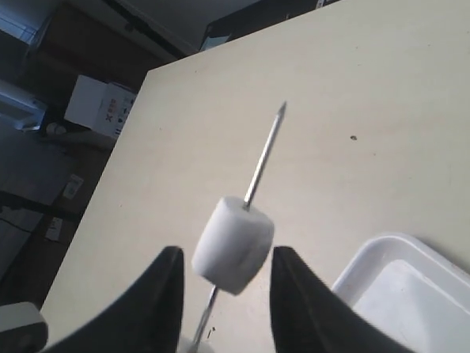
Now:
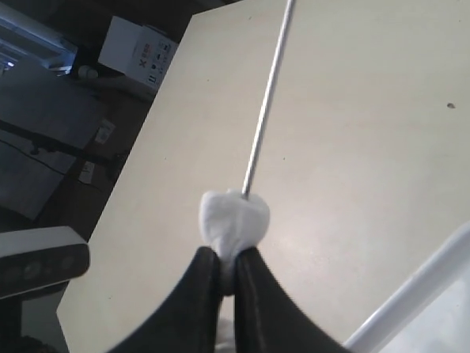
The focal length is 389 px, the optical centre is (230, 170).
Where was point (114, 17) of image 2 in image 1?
[80, 76]
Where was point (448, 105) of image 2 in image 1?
[351, 137]
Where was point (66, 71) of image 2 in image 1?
[37, 129]
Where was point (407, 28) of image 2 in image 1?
[319, 74]
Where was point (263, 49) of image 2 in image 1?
[207, 98]
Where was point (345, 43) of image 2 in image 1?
[272, 90]
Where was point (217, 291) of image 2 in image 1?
on the gripper
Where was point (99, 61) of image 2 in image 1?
[65, 117]
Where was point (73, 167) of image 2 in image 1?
[40, 224]
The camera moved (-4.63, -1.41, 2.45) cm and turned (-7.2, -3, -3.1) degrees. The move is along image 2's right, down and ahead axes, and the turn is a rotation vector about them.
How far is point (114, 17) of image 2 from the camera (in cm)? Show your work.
Match in image 1: (80, 76)
Lens distortion: small
With the camera's turn undone = (80, 76) rotated by (7.2, 3, 3.1) degrees = (104, 17)
Shift in x = 104 − 114 = -10 px
Pixels from centre = 104 − 230 = -126 px
Depth = (focal length × move right − pixels from centre × move ahead) / shift = (389 × (-4.63) − (-126) × 2.45) / (-10) = (-1801.07 − (-308.7)) / (-10) = -1492.37 / (-10) = 149.2 cm
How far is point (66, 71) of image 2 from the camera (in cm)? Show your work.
Match in image 1: (37, 129)
Lens distortion: small
With the camera's turn undone = (37, 129) rotated by (7.2, 3, 3.1) degrees = (62, 70)
Shift in x = 62 − 66 = -4 px, too small to triangulate
Depth by eye ≈ 205.1 cm
